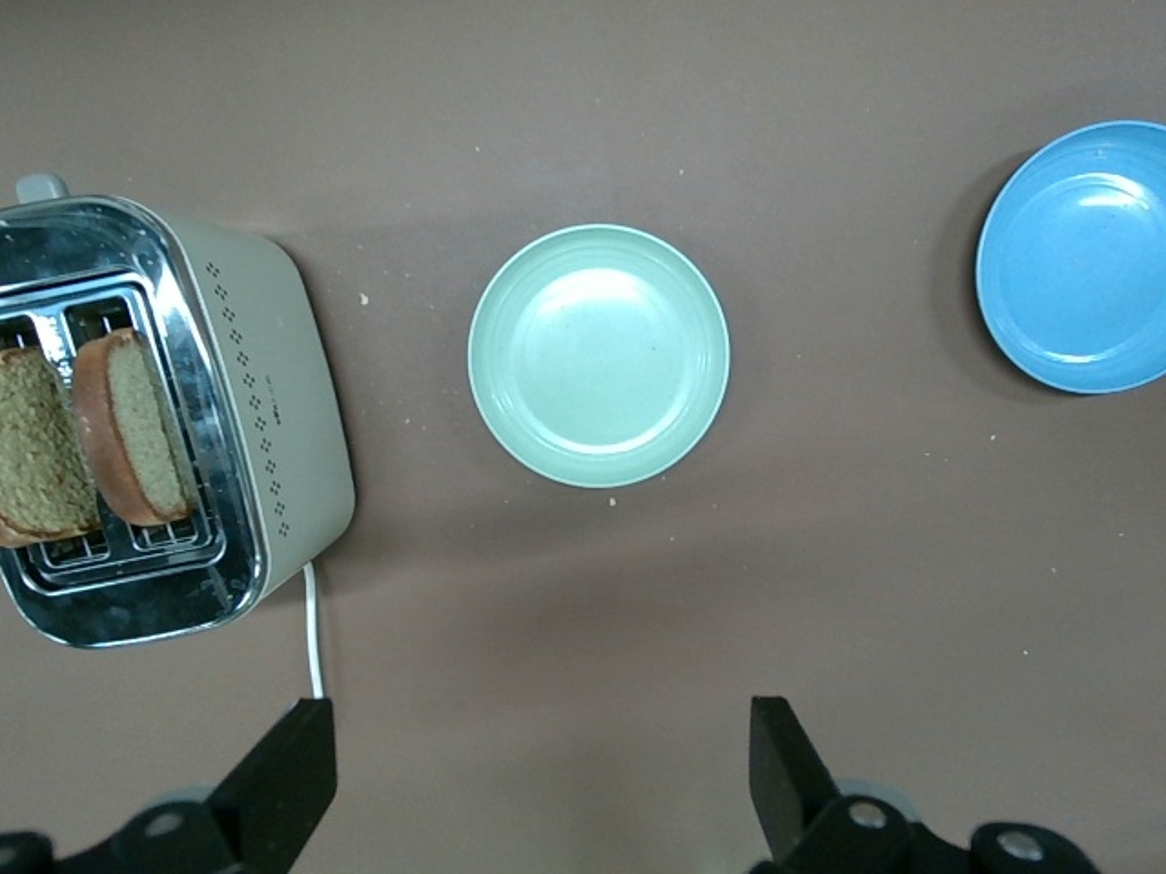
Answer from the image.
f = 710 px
How wide is the mint-green plate seen at (598, 357) from the gripper's point of view in centimeters?
19.9
Of the slices and the blue plate seen at (1077, 255), which sits deeper in the scene?
blue plate
How far would I have to move to get from the mint-green plate seen at (598, 357) to the blue plate seen at (1077, 255) in a straight line in centimeters?
37.5
